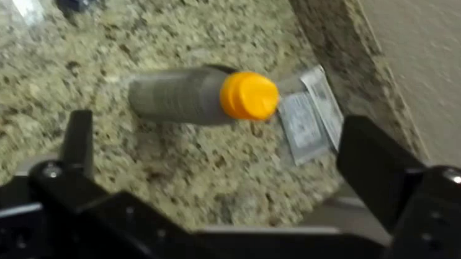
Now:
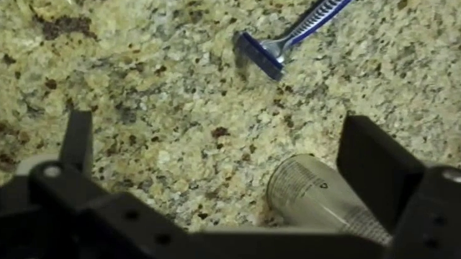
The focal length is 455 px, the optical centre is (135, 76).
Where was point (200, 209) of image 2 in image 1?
hidden
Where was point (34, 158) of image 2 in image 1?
out of view
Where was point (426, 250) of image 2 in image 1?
on the gripper
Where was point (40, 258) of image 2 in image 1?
on the gripper
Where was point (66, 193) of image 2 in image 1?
on the gripper
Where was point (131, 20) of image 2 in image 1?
out of view
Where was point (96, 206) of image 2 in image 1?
on the gripper
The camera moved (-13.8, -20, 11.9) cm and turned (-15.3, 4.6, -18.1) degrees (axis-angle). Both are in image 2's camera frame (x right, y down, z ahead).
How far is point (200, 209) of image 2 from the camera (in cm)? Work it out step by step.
In image 1: hidden, so can't triangulate
Estimated depth ≈ 35.0 cm
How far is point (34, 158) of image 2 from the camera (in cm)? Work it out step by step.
In image 1: out of view, so can't triangulate
Estimated depth ≈ 27.9 cm
